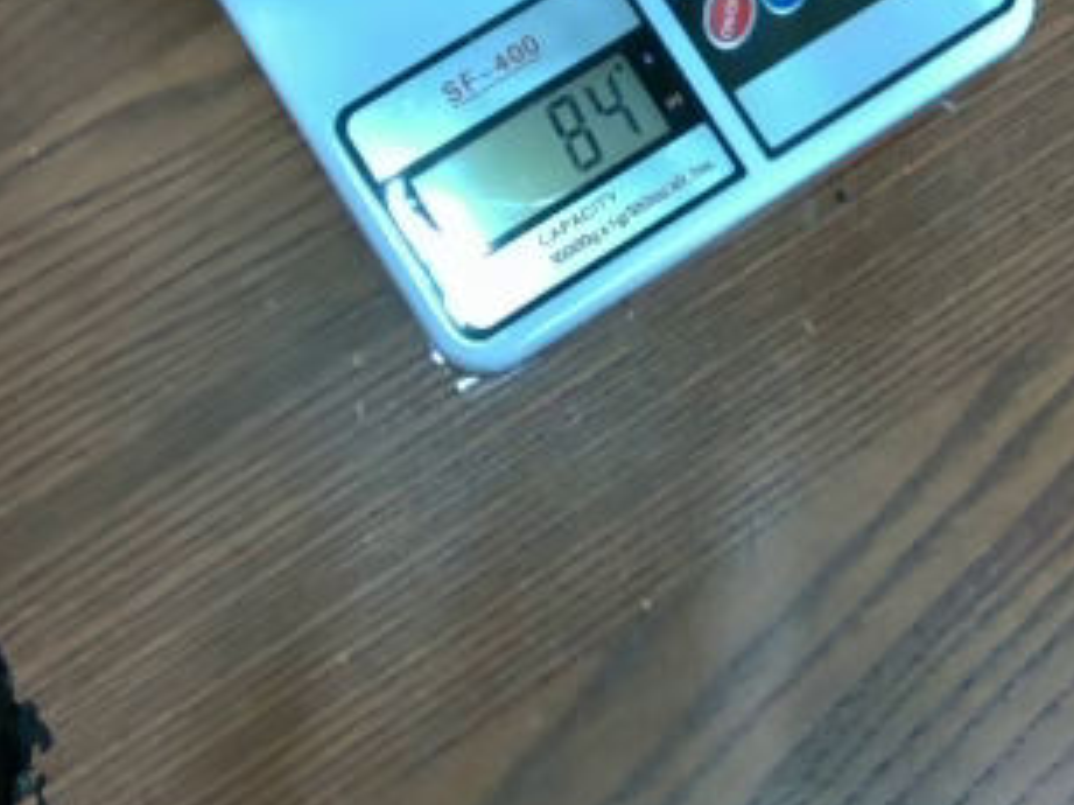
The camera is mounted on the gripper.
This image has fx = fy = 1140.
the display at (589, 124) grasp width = 21 mm
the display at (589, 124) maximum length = 51 mm
